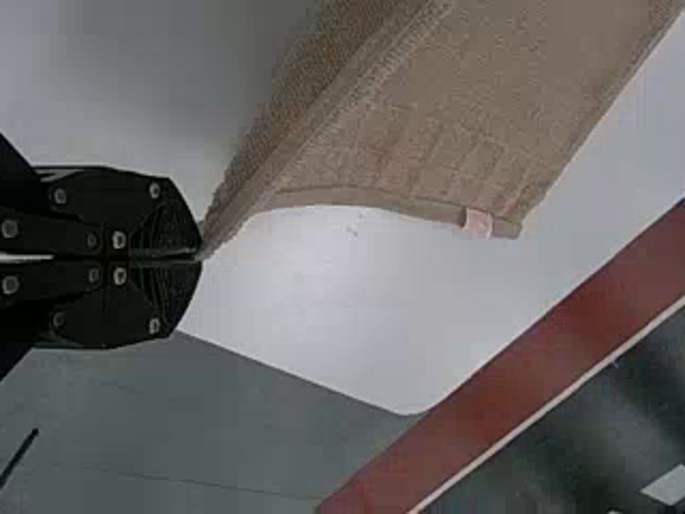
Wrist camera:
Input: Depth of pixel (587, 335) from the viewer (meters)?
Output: 2.41 m
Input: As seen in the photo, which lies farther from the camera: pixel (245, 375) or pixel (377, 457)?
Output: pixel (377, 457)
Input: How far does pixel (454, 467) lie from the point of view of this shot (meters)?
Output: 2.86 m
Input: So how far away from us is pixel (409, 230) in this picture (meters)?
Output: 0.36 m
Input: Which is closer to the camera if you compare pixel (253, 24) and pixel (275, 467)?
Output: pixel (253, 24)
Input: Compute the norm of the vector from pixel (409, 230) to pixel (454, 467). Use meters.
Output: 2.91 m
